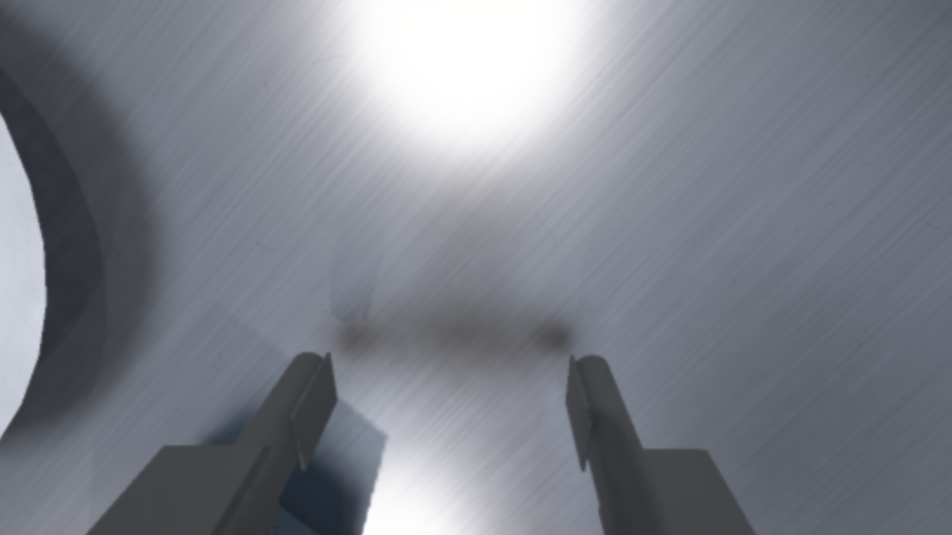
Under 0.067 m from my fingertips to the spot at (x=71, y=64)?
no
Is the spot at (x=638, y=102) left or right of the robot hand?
right
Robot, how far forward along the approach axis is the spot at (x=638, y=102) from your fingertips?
0.04 m
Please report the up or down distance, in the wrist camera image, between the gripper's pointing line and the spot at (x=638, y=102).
0.07 m up
